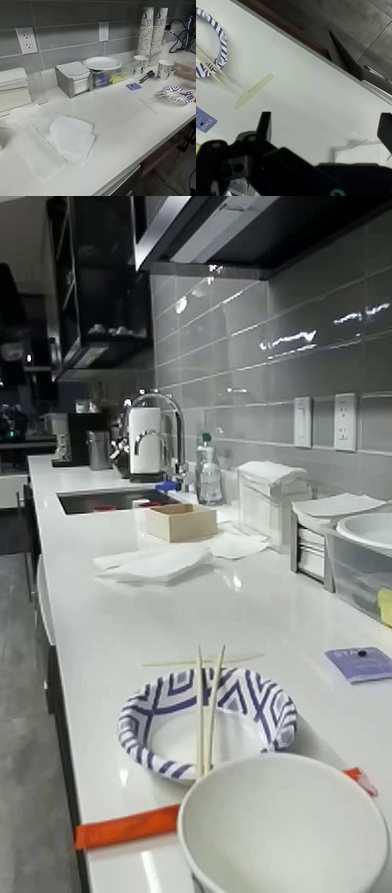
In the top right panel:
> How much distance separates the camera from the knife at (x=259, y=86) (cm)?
49.4 centimetres
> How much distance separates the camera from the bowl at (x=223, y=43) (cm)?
40.7 centimetres
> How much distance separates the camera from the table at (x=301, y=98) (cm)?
50.7 centimetres
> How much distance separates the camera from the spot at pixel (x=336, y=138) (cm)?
57.0 centimetres
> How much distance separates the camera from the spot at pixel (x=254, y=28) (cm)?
42.5 centimetres
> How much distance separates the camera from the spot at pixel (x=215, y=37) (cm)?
43.1 centimetres
